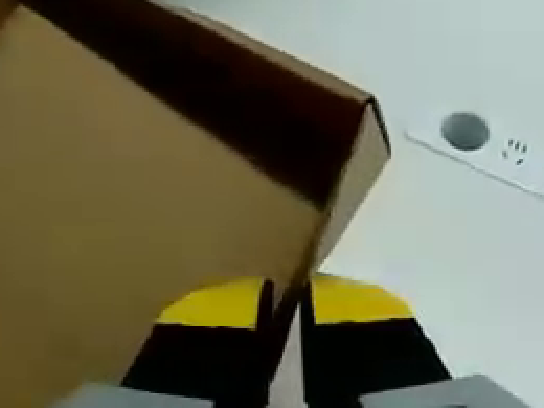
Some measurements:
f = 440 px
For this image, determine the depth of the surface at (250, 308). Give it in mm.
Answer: 100
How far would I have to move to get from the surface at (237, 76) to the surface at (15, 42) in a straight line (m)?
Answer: 0.186
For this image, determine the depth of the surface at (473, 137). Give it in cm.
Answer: 32.2
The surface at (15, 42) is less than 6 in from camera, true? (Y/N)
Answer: N.
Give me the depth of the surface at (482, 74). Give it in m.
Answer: 0.357
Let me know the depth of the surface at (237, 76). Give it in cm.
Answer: 16.3
